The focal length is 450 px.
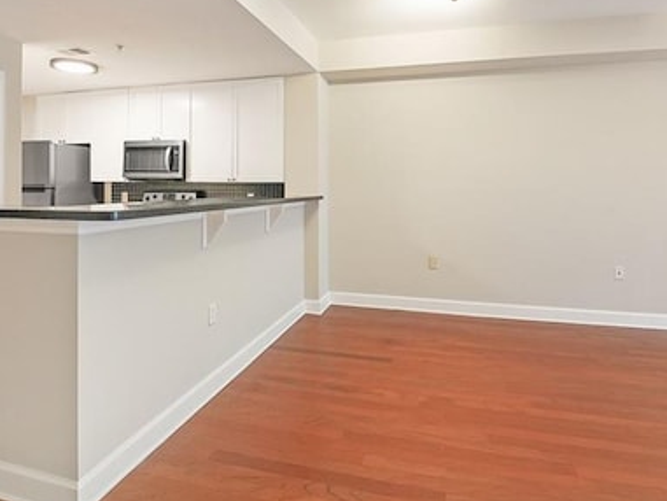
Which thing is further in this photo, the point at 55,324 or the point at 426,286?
the point at 426,286

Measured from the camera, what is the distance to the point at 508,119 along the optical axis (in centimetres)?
408

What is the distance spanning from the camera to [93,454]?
183 cm

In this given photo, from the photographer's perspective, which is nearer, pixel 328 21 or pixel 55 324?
pixel 55 324

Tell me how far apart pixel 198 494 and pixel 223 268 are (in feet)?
4.12

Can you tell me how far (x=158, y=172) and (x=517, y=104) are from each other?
3.53 m

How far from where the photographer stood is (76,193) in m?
4.80

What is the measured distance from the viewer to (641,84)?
3.75 metres

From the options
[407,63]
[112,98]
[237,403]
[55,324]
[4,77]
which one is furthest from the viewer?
[112,98]

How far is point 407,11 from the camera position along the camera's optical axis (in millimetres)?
3327

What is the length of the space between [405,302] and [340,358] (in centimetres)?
143

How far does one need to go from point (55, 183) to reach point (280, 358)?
3077 mm

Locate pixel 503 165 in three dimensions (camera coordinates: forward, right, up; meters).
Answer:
(4.15, 1.58, 0.80)

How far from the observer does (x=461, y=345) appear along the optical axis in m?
3.58

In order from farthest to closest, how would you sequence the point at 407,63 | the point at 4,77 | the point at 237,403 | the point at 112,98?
the point at 112,98, the point at 407,63, the point at 4,77, the point at 237,403

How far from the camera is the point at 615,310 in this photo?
4.06 metres

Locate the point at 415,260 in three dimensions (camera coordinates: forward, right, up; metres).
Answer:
(4.49, 0.81, -0.07)

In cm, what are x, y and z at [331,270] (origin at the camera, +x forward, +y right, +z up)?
(473, -2, -19)

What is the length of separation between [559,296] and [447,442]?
8.18 feet

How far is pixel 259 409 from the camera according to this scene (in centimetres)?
257

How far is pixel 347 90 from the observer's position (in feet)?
14.5

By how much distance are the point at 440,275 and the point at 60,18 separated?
12.0ft
